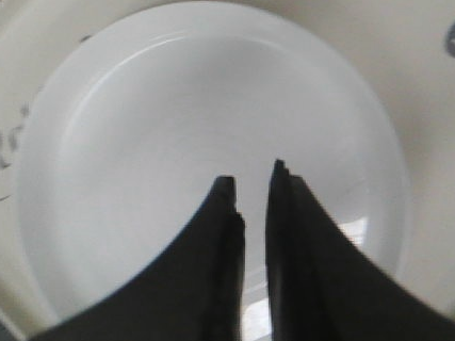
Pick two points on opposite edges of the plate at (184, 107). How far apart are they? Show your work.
Real size ≈ 18.2 cm
Opposite edges: (18, 146), (408, 192)
Apparent size = sqrt((408 - 18)^2 + (192 - 146)^2) = 393 px
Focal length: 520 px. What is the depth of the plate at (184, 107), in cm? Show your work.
Depth = focal length * real size / apparent size = 520 * 18.2 / 393 = 24.1 cm
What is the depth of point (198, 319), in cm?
6.4
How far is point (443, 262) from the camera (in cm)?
24.6
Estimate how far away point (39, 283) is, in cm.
24.2
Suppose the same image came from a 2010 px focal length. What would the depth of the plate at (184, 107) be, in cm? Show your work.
Depth = focal length * real size / apparent size = 2010 * 18.2 / 393 = 93.1 cm
